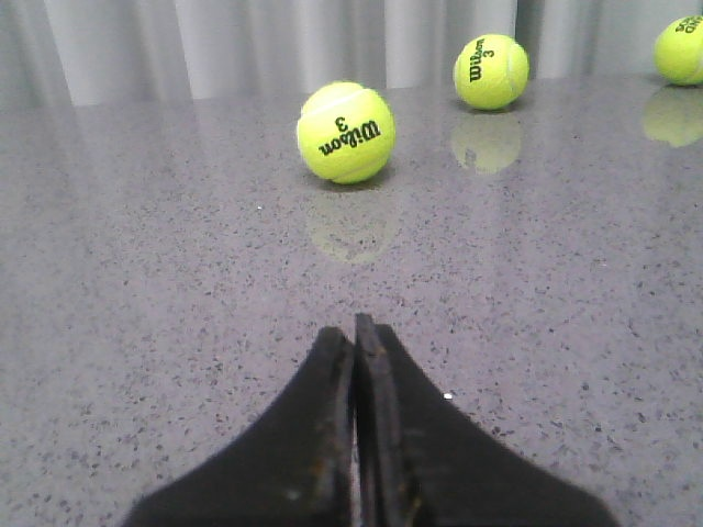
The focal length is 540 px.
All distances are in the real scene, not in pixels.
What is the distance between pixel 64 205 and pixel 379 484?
0.368 meters

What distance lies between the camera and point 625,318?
22.9 cm

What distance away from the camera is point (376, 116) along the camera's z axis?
1.156ft

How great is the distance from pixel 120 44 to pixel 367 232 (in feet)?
1.530

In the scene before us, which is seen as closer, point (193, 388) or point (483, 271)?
point (193, 388)

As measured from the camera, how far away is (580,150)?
0.409m

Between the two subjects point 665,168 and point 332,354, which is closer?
point 332,354

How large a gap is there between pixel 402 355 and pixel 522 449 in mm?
96

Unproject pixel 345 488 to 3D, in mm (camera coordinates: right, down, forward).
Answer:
(-1, 33, 72)

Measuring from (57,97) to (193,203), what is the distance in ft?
1.296

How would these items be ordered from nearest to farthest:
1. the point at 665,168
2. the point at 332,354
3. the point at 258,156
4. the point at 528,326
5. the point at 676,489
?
the point at 332,354, the point at 676,489, the point at 528,326, the point at 665,168, the point at 258,156

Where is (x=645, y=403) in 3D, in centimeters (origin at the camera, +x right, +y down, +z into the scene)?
(10.1, 5.7, 18.8)

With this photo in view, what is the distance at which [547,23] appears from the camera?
0.611m

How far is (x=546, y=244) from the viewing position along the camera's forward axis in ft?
0.946

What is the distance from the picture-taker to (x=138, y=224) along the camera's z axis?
34.5 centimetres

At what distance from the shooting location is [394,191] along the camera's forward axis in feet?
1.199

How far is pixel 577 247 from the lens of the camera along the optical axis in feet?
0.931

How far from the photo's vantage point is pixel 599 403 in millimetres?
190

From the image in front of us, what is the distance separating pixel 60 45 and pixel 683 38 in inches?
25.46

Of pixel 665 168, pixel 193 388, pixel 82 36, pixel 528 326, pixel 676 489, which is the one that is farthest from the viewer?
pixel 82 36

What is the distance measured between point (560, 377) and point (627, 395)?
0.88 inches

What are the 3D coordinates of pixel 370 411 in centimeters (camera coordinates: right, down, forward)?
(0.3, 3.0, 9.5)

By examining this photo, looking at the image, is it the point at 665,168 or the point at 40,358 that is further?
the point at 665,168
